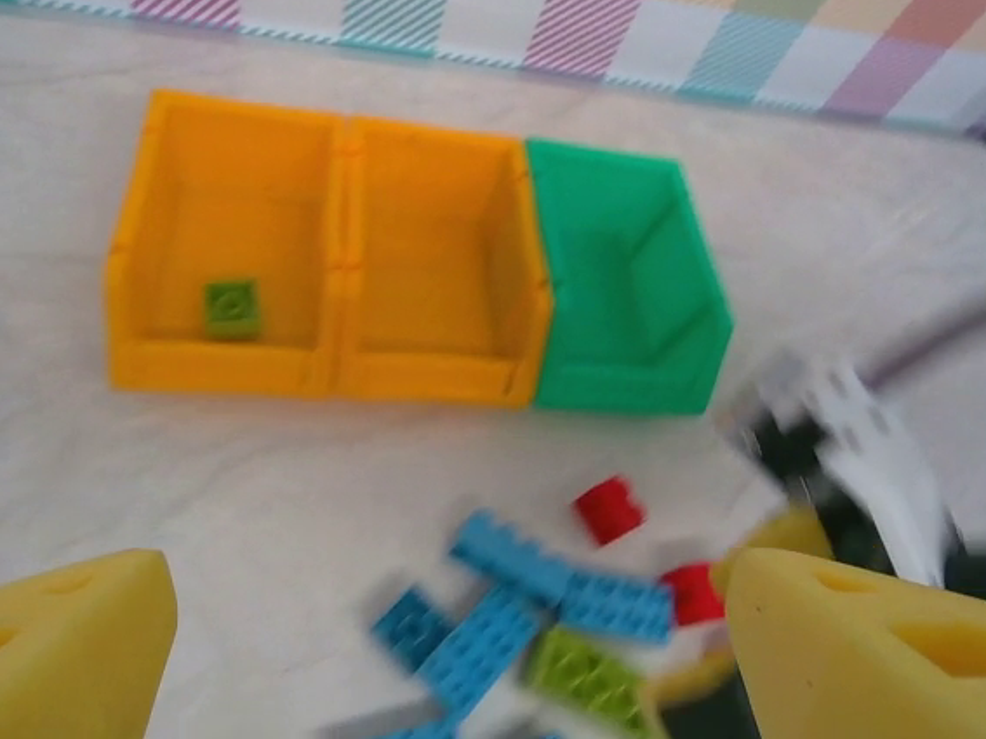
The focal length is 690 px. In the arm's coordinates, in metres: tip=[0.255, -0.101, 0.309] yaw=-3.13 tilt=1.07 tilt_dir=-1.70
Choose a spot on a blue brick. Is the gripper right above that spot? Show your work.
Blue brick: at (487, 543)
Where the gripper would land: (299, 728)
Offset right in the image ≈ 0.089 m
Offset up in the image ≈ 0.087 m
Image right, in the arm's axes = (cos(yaw), sin(yaw)) = (cos(-3.13), sin(-3.13)) = (-1.000, -0.012)
Image up, in the arm's axes = (-sin(yaw), cos(yaw)) = (0.012, -1.000)
Move = offset right × image right + offset up × image up = 0.089 × (-1.000, -0.012) + 0.087 × (0.012, -1.000) = (-0.088, -0.088) m
Goal = tip + move = (0.255, -0.101) + (-0.088, -0.088) = (0.167, -0.189) m
Distance to move = √((-0.088)² + (-0.088)²) = 0.124 m
Lined up (within 0.02 m)? 0.124 ≥ 0.02, so no
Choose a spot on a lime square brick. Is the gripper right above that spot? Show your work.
Lime square brick: at (230, 299)
Where the gripper would land: (299, 728)
Offset right in the image ≈ -0.067 m
Offset up in the image ≈ 0.223 m
Image right, in the arm's axes = (cos(yaw), sin(yaw)) = (cos(-3.13), sin(-3.13)) = (-1.000, -0.012)
Image up, in the arm's axes = (-sin(yaw), cos(yaw)) = (0.012, -1.000)
Move = offset right × image right + offset up × image up = -0.067 × (-1.000, -0.012) + 0.223 × (0.012, -1.000) = (0.070, -0.222) m
Goal = tip + move = (0.255, -0.101) + (0.070, -0.222) = (0.325, -0.323) m
Distance to move = √(0.070² + (-0.222)²) = 0.233 m
Lined up (within 0.02 m)? 0.233 ≥ 0.02, so no
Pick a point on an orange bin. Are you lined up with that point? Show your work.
Orange bin: at (446, 277)
Where the gripper would land: (299, 728)
Offset right in the image ≈ 0.071 m
Offset up in the image ≈ 0.280 m
Image right, in the arm's axes = (cos(yaw), sin(yaw)) = (cos(-3.13), sin(-3.13)) = (-1.000, -0.012)
Image up, in the arm's axes = (-sin(yaw), cos(yaw)) = (0.012, -1.000)
Move = offset right × image right + offset up × image up = 0.071 × (-1.000, -0.012) + 0.280 × (0.012, -1.000) = (-0.068, -0.281) m
Goal = tip + move = (0.255, -0.101) + (-0.068, -0.281) = (0.187, -0.382) m
Distance to move = √((-0.068)² + (-0.281)²) = 0.289 m
Lined up (within 0.02 m)? 0.289 ≥ 0.02, so no
